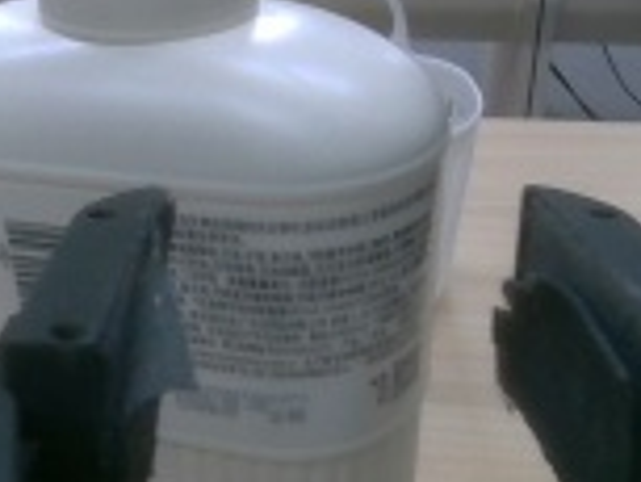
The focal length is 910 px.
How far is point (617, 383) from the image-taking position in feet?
0.266

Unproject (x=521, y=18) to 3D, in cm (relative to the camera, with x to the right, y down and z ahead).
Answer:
(36.6, -40.9, 168.3)

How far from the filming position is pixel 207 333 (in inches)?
5.68

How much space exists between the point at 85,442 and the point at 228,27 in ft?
0.276

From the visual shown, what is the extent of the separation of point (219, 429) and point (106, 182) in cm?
4.7

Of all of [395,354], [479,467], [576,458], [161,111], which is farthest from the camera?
[479,467]

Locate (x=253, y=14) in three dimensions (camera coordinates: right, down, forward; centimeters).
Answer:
(-1.1, -3.7, 14.6)

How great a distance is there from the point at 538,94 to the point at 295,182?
5.527 feet

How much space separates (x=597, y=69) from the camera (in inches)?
70.20

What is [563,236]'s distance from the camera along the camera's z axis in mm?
96

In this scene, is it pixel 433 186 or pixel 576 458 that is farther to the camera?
pixel 433 186

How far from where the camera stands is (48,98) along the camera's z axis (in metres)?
0.132

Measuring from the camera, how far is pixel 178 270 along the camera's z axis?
0.455 ft

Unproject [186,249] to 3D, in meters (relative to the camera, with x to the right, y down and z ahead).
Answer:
(-0.021, 0.001, 0.137)

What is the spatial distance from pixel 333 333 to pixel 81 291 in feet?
0.228

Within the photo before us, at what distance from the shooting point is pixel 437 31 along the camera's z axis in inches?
67.47

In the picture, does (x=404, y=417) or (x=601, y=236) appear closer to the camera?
(x=601, y=236)

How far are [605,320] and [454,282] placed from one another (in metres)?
0.333

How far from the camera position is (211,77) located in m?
0.132

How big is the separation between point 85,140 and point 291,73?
32 millimetres

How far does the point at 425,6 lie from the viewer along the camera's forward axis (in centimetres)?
169.2

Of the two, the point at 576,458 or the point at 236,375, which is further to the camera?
the point at 236,375

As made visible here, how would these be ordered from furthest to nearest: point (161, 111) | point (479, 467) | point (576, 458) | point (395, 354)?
point (479, 467)
point (395, 354)
point (161, 111)
point (576, 458)
